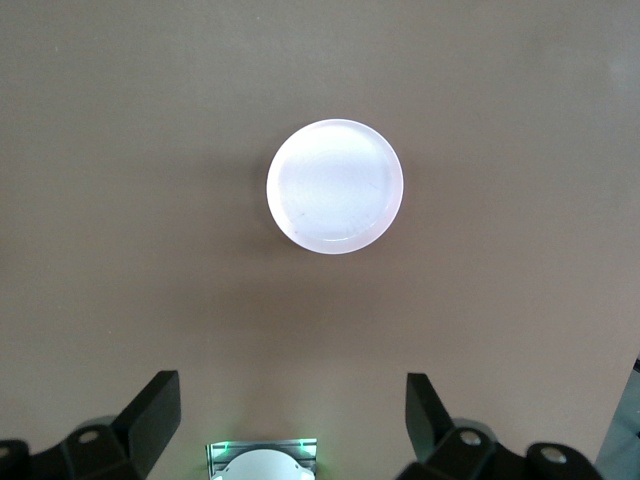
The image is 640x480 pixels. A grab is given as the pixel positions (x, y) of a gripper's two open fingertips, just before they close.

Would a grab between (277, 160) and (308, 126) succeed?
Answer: No

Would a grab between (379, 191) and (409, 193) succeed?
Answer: Yes

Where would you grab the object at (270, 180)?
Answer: [[279, 123], [306, 162]]

